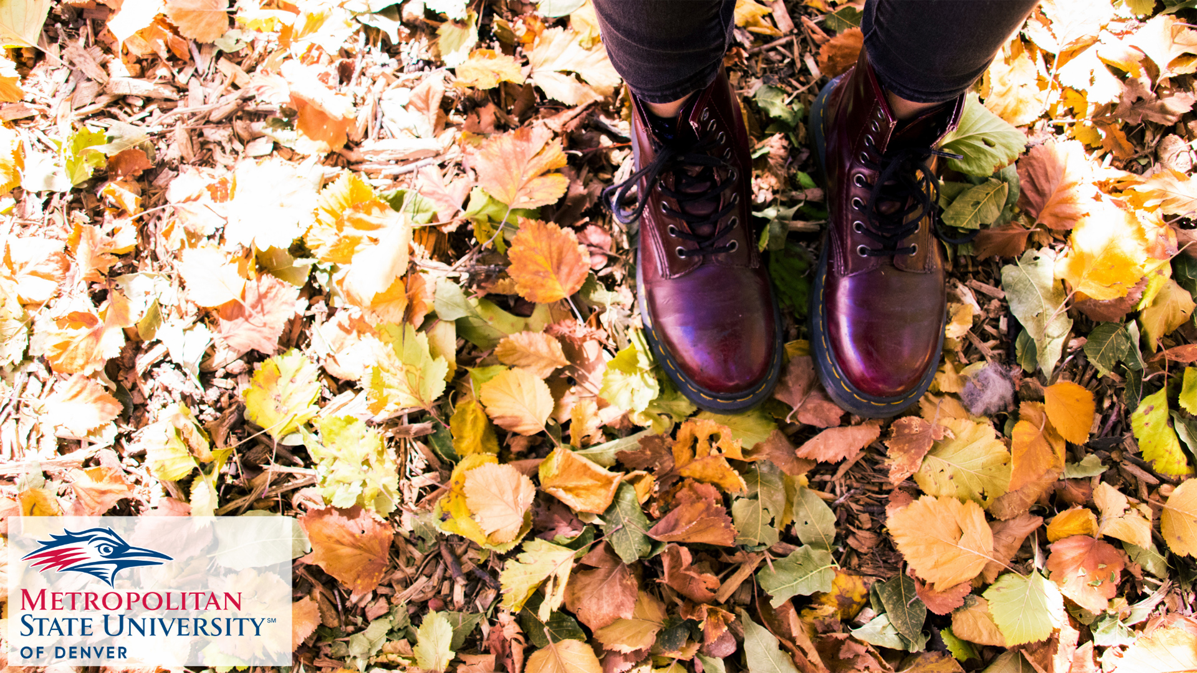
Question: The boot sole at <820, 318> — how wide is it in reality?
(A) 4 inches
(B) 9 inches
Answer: (A)

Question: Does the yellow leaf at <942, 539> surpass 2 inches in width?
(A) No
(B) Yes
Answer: (B)

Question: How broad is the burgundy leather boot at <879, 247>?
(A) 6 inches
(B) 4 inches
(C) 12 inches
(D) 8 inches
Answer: (B)

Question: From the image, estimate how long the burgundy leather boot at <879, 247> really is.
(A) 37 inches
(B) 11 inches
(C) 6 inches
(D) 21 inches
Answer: (B)

